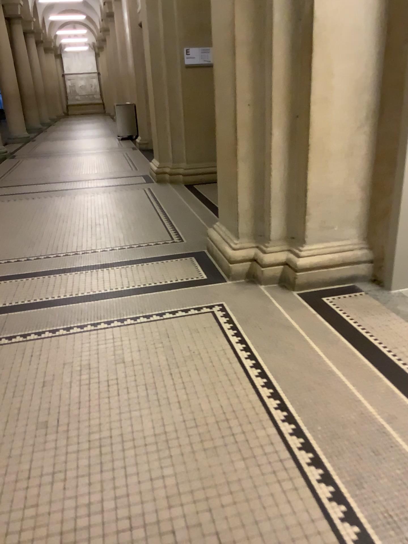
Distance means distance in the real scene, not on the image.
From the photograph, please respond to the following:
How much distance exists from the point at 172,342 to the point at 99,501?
1.05 metres

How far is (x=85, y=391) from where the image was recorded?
2.10m

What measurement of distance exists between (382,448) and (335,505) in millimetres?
336

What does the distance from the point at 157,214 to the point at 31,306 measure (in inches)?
83.2

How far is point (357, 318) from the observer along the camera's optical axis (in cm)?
262

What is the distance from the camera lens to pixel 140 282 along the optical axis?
331cm

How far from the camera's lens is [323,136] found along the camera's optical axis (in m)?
2.74

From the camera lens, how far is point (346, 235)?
303 centimetres

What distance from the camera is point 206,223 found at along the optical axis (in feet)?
14.9

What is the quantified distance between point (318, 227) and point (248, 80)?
3.41ft

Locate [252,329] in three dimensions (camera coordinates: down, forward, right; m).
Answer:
(0.36, 2.57, 0.29)

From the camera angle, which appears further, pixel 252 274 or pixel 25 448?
pixel 252 274

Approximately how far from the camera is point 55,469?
167 centimetres

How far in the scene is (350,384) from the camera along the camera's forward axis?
204 centimetres

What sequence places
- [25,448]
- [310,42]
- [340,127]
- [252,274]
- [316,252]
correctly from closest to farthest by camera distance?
[25,448]
[310,42]
[340,127]
[316,252]
[252,274]

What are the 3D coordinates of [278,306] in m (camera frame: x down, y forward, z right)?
(0.25, 2.84, 0.48)

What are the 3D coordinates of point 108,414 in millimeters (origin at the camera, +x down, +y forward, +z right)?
(642, 1941, -410)

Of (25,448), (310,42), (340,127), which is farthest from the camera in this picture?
(340,127)

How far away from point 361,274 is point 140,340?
158 centimetres

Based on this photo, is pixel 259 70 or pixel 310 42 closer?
pixel 310 42

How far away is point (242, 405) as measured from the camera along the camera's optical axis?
1.95 metres

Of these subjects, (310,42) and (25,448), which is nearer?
(25,448)

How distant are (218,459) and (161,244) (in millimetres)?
2582
